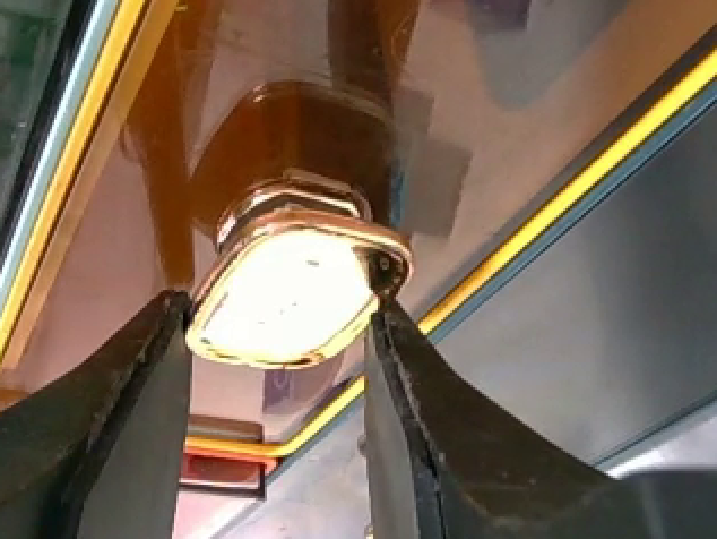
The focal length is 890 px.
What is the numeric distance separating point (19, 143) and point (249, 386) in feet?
0.257

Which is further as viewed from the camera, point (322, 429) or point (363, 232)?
point (322, 429)

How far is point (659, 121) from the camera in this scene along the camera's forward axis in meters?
0.115

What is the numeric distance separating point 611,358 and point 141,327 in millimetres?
94

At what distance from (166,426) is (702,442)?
5.54 inches

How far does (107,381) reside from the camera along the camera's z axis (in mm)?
102

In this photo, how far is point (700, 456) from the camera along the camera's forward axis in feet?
0.682

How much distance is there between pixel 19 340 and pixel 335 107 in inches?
3.04

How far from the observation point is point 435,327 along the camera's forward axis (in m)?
0.157

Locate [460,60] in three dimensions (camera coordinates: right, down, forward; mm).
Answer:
(12, -24, 103)

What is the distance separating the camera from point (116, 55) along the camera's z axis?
9.7 cm

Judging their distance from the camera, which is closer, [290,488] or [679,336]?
[679,336]

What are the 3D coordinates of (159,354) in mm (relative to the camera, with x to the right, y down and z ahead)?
(-26, 11, 114)

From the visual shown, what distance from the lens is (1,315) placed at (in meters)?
0.143

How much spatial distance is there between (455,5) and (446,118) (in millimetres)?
18

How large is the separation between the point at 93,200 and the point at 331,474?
0.380 feet

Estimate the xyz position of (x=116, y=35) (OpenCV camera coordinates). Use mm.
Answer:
(-27, -26, 95)

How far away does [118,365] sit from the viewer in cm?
10.7

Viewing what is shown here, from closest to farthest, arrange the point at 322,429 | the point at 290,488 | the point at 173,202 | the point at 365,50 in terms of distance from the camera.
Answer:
the point at 365,50, the point at 173,202, the point at 322,429, the point at 290,488

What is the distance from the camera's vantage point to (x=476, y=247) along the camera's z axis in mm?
136

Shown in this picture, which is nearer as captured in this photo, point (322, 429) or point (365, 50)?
point (365, 50)

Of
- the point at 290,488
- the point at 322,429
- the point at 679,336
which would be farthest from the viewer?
the point at 290,488

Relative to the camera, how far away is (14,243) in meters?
0.126
